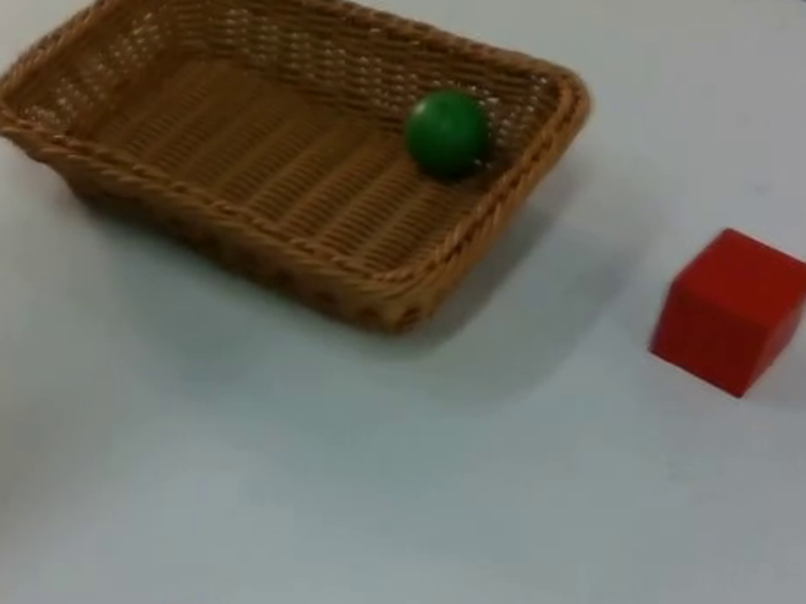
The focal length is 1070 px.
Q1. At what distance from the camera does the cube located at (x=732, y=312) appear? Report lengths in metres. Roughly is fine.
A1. It's about 0.48 m away.

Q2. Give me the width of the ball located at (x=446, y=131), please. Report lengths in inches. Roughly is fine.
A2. About 2 in.

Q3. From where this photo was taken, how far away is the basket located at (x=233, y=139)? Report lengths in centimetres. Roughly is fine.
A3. Depth: 64 cm.

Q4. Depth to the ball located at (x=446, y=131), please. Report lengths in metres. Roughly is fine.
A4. Somewhere near 0.57 m.

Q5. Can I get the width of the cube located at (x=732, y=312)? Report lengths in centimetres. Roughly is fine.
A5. Somewhere near 6 cm.

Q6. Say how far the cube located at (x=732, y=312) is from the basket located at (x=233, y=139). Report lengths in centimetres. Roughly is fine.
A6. I get 30 cm.

